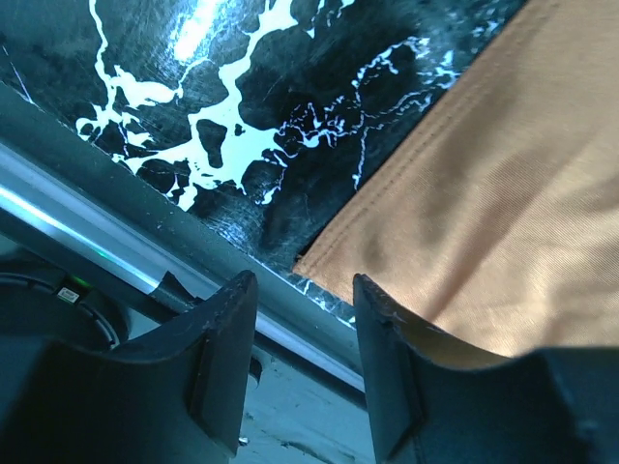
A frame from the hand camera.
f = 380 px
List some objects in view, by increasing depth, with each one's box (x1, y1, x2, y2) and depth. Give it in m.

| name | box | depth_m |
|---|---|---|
| tan cloth | [295, 0, 619, 356] | 0.140 |
| silver metal rail | [0, 143, 364, 392] | 0.151 |

